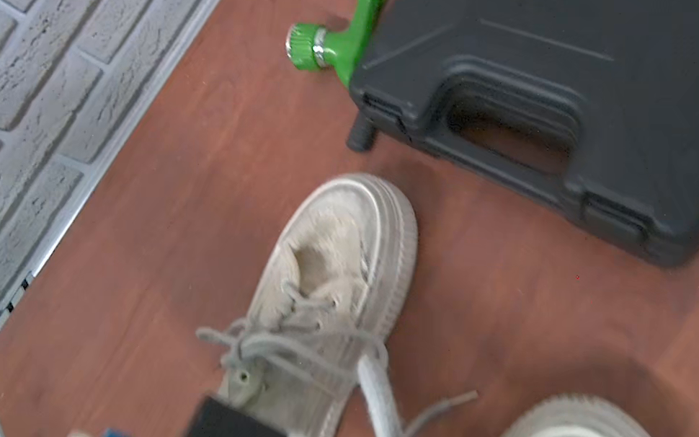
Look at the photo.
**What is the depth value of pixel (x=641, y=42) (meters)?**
Looks like 0.242 meters.

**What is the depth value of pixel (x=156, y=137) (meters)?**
Looks like 0.532 meters.

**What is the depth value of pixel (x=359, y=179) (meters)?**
Looks like 0.327 meters.

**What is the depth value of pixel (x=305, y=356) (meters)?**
Looks like 0.295 meters.

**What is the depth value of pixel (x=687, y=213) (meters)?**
Looks like 0.214 meters.

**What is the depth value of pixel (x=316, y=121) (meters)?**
Looks like 0.423 meters.

